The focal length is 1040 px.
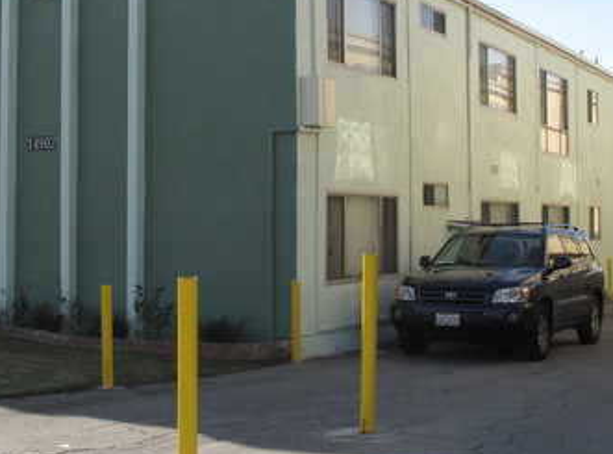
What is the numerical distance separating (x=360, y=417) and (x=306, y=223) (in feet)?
17.2

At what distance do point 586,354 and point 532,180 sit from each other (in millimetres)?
10064

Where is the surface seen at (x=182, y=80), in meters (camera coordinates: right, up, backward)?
(-1.78, 2.11, -14.78)

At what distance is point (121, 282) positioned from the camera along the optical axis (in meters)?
15.2

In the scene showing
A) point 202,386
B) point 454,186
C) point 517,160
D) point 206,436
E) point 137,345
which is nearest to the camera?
point 206,436

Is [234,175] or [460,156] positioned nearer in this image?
[234,175]

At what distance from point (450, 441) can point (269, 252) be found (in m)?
6.12

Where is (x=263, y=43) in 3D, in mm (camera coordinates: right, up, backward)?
(-584, 2527, -14189)

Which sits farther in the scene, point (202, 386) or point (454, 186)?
point (454, 186)

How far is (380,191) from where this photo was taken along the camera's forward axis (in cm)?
1660

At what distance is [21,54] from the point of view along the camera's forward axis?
16.1 metres

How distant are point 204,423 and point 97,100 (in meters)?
7.52

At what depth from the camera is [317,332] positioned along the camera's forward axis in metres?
14.5

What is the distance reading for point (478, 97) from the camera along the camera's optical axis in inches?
846

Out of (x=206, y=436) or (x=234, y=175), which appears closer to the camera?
(x=206, y=436)

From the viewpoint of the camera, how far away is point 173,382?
11.7 m

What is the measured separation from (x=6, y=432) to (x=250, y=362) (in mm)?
5229

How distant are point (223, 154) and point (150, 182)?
1.28 m

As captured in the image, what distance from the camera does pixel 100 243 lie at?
15374 millimetres

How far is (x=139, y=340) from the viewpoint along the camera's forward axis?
47.7 feet

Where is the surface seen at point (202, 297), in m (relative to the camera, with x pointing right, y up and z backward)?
(-1.47, -0.99, -14.68)

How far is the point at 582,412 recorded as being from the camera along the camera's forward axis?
390 inches

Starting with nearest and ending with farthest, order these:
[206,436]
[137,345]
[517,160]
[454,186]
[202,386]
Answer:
[206,436] < [202,386] < [137,345] < [454,186] < [517,160]
